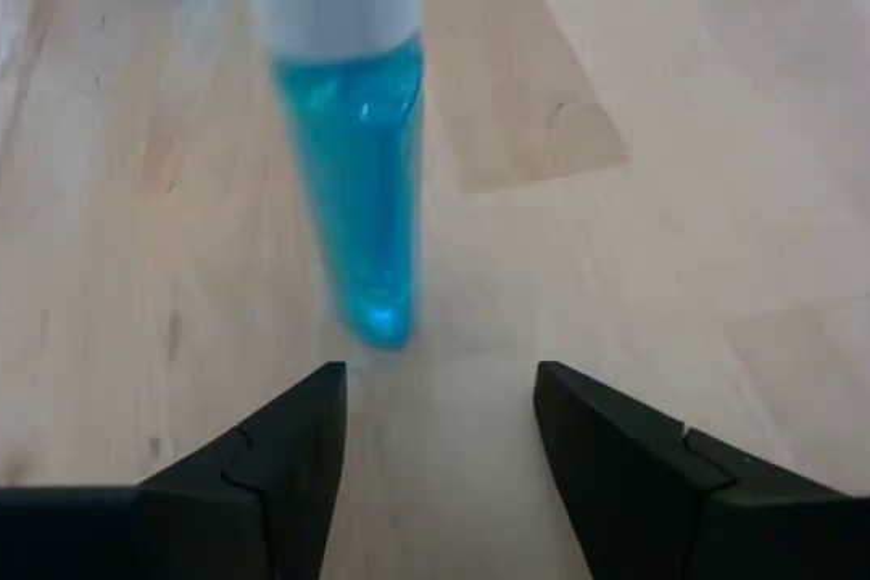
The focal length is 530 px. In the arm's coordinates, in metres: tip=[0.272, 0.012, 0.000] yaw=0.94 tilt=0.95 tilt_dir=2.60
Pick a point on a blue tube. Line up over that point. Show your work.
Blue tube: at (353, 99)
Spot straight below the gripper: (442, 391)
Error right in the image ≈ -0.009 m
Error up in the image ≈ 0.017 m
Image right, in the arm's axes = (cos(yaw), sin(yaw)) = (cos(0.94), sin(0.94)) = (0.590, 0.808)
Image up, in the arm's axes = (-sin(yaw), cos(yaw)) = (-0.808, 0.590)
Move = error right · image right + error up · image up = -0.009 · (0.590, 0.808) + 0.017 · (-0.808, 0.590) = (-0.019, 0.003) m
New position = tip + move = (0.272, 0.012) + (-0.019, 0.003) = (0.253, 0.015) m
Length of the move = √((-0.019)² + 0.003²) = 0.019 m
Lined up before moving (within 0.02 m)? 0.019 < 0.02, so yes
